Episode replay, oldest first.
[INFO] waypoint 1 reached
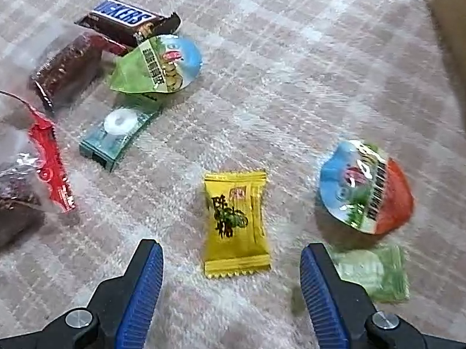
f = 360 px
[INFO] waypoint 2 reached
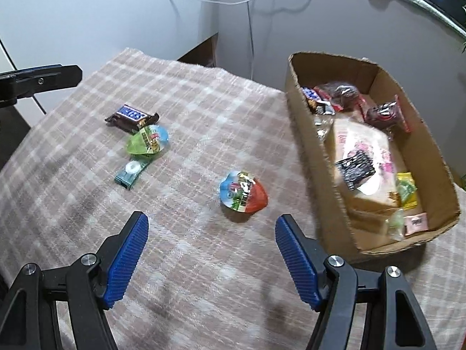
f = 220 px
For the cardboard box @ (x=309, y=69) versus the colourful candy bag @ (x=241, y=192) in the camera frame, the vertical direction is up.
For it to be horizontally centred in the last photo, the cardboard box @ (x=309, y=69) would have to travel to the left.
